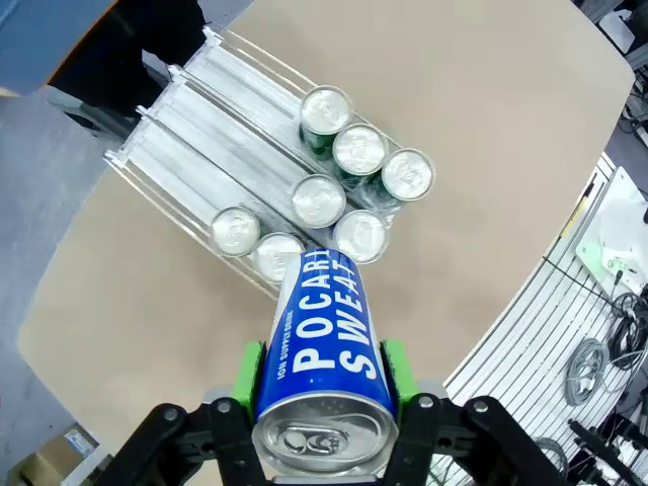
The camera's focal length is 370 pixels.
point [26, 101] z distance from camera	135 centimeters
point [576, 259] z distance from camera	62 centimeters
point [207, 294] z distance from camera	49 centimeters
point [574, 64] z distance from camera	48 centimeters
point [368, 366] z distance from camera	11 centimeters
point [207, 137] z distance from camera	48 centimeters
